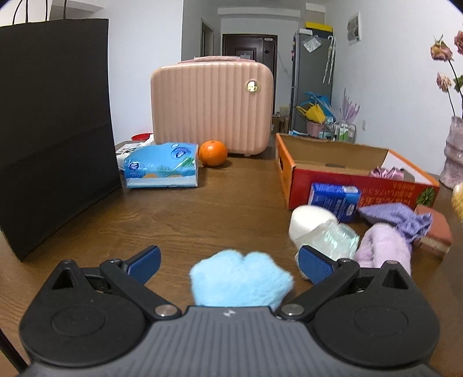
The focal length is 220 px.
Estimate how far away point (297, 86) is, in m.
2.617
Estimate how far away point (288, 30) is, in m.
3.467
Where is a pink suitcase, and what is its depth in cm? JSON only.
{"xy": [220, 98], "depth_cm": 46.9}
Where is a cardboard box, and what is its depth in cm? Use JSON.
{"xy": [304, 161], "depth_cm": 51.2}
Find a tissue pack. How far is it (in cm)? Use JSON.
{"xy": [169, 164], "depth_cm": 36.5}
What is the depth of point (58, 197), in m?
0.255
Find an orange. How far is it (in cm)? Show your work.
Pixel: (213, 153)
Endpoints: (213, 140), (213, 166)
Span in the image = 166 - 140 = 26 px
True span: about 5.9 cm
Depth = focal length * true span / span in the image = 220 * 5.9 / 26 = 49.9 cm
